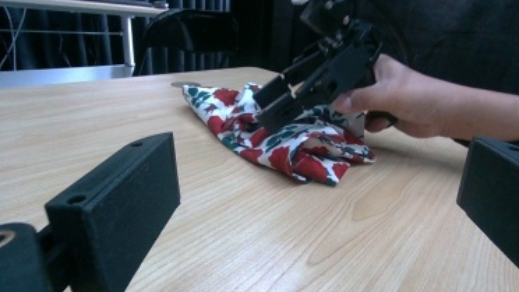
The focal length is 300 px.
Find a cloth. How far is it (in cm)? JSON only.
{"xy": [288, 140], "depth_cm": 27.4}
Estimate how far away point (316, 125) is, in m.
0.299
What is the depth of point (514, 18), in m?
1.003
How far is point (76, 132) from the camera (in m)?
0.304
